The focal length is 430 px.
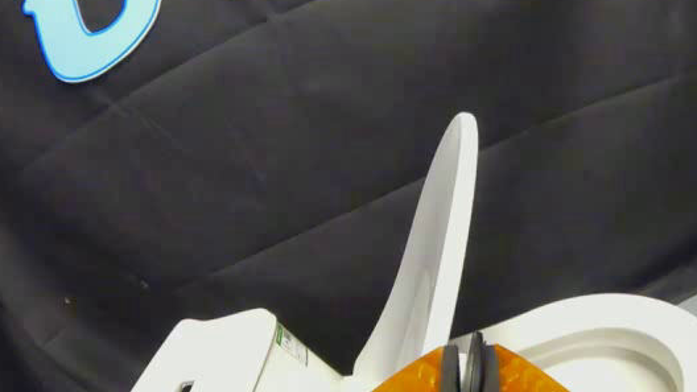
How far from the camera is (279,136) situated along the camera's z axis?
69.8 centimetres

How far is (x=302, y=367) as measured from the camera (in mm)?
543

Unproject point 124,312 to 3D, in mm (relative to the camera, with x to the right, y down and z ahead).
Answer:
(-502, 281, 819)

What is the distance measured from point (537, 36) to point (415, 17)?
21.1 centimetres

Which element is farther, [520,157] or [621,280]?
[621,280]

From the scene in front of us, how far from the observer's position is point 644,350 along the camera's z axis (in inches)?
15.09

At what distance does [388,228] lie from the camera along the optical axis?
73.7 centimetres

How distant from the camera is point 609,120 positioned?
663 mm

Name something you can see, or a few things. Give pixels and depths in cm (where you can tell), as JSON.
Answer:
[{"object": "open bowl", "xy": [668, 358], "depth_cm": 33.7}, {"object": "lid", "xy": [440, 239]}]

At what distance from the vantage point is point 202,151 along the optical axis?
2.328 ft

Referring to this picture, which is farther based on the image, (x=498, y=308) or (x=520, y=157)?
(x=498, y=308)

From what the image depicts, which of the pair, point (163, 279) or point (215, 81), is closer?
point (215, 81)

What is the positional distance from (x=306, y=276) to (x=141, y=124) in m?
0.424

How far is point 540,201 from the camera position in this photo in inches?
28.02

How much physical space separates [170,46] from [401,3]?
1.303ft

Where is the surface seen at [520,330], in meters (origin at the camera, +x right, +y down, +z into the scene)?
(0.205, 0.197, 0.486)

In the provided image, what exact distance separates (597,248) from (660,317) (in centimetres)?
38.7

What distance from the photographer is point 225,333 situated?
550 mm
